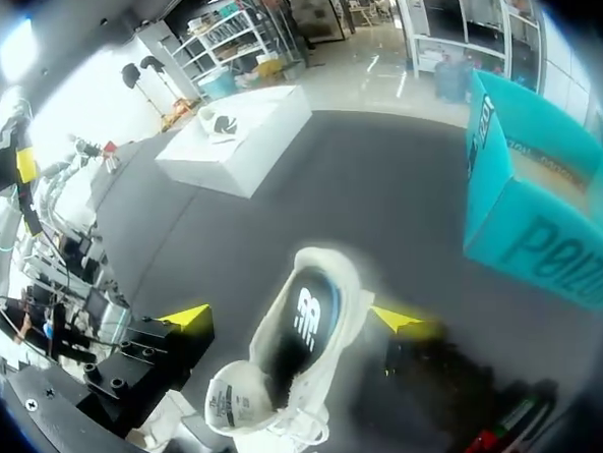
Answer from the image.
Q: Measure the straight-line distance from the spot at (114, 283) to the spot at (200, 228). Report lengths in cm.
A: about 194.5 cm
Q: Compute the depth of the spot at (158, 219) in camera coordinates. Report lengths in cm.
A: about 52.1 cm
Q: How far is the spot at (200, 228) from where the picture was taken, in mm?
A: about 426 mm
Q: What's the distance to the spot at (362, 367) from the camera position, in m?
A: about 0.209 m
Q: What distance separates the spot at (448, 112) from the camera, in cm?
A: about 141.7 cm
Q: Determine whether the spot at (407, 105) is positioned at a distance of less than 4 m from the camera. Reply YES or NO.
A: YES
